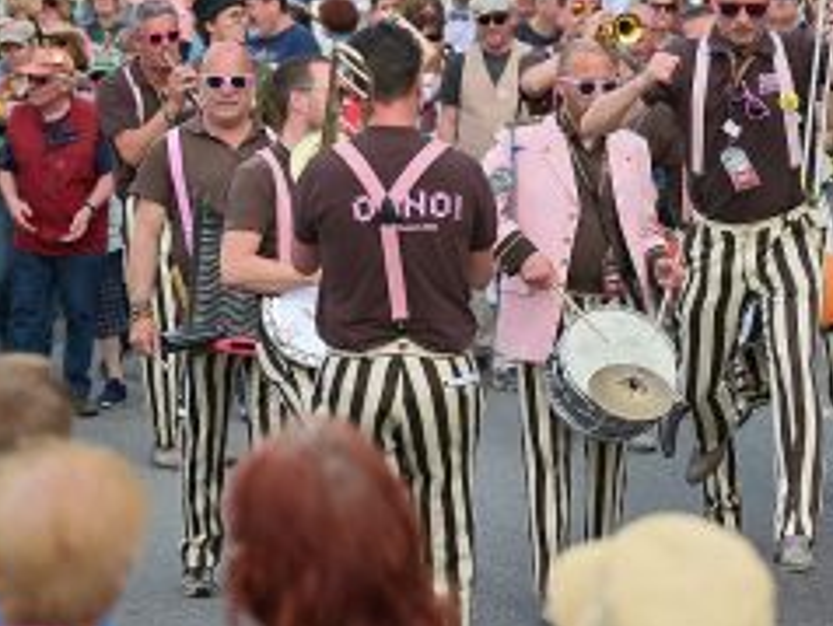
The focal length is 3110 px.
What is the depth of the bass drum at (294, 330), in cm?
917.2
